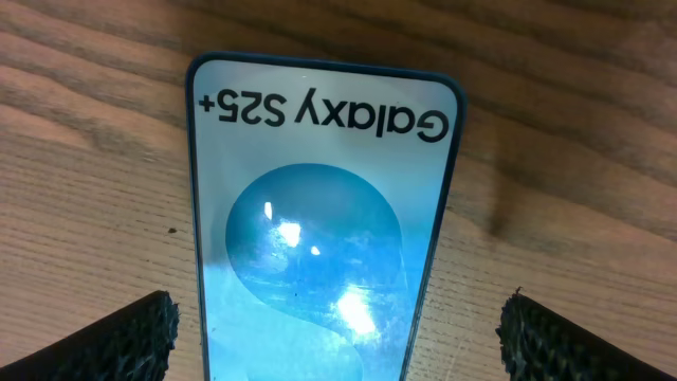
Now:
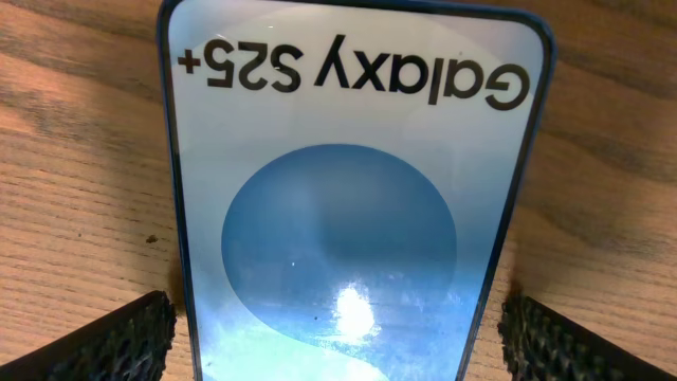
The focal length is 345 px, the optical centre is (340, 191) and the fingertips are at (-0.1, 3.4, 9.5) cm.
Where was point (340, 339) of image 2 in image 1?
[314, 312]
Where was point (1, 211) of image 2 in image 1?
[61, 206]
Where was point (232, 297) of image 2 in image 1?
[232, 276]
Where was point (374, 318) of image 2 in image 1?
[341, 296]
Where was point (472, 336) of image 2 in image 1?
[417, 312]
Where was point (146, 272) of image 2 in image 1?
[167, 256]
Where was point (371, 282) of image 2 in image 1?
[338, 267]
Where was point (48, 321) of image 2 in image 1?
[87, 293]
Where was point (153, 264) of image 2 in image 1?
[173, 250]
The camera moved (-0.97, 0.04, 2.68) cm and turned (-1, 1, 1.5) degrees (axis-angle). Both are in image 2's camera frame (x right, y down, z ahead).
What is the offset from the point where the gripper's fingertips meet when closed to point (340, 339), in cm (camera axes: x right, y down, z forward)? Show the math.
Same point in image 1: (314, 312)
Lens distortion: small
Corrected for the turn = (314, 312) rotated by (1, -1, -1.5) degrees = (311, 306)
Shift in y = 306 - 339 = -33 px
Pixels from centre = 306 - 191 = 115 px
Depth = (focal length * move down - pixels from centre * move ahead) / shift = (345 * 0.04 - 115 * 2.68) / (-33) = (13.8 - 308.2) / (-33) = -294.4 / (-33) = 8.9 cm
Right of the camera = (x - centre x) * depth / focal length = (340 - 340) * 8.9 / 345 = 0.0 cm
Down from the camera = (y - centre y) * depth / focal length = (339 - 191) * 8.9 / 345 = 3.8 cm
From the fingertips = (right, down, depth) - fingertips = (0.0, 3.8, 8.9) - (-0.1, 3.4, 9.5) = (0.1, 0.4, -0.6) cm
Would the fingertips close on that exact spot? yes
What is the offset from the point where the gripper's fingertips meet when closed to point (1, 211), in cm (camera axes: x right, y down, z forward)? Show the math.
Same point in image 1: (61, 206)
Lens distortion: small
Corrected for the turn = (61, 206) rotated by (1, -1, -1.5) degrees = (52, 208)
Shift in x = 52 - 1 = 51 px
Pixels from centre = 52 - 340 = -288 px
Depth = (focal length * move right - pixels from centre * move ahead) / shift = (345 * (-0.97) - (-288) * 2.68) / 51 = (-334.65 - (-771.84)) / 51 = 437.19 / 51 = 8.6 cm
Right of the camera = (x - centre x) * depth / focal length = (1 - 340) * 8.6 / 345 = -8.5 cm
Down from the camera = (y - centre y) * depth / focal length = (211 - 191) * 8.6 / 345 = 0.5 cm
From the fingertips = (right, down, depth) - fingertips = (-8.5, 0.5, 8.6) - (-0.1, 3.4, 9.5) = (-8.4, -2.9, -0.9) cm
Would the fingertips close on that exact spot? no
